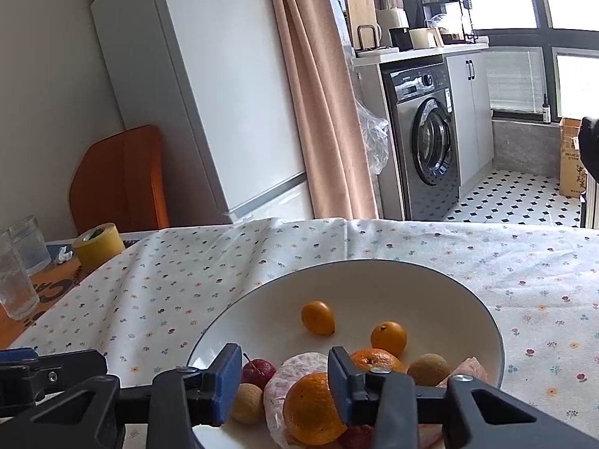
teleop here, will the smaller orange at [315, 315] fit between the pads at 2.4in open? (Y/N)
Y
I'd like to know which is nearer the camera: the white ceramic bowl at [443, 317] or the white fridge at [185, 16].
The white ceramic bowl is closest.
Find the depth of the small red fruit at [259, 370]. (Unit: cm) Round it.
I'd say 25cm.
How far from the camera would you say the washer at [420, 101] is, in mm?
1577mm from the camera.
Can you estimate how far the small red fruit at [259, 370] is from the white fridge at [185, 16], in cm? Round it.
Around 95cm, point to point.
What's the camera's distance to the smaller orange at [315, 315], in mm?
Depth: 286mm.
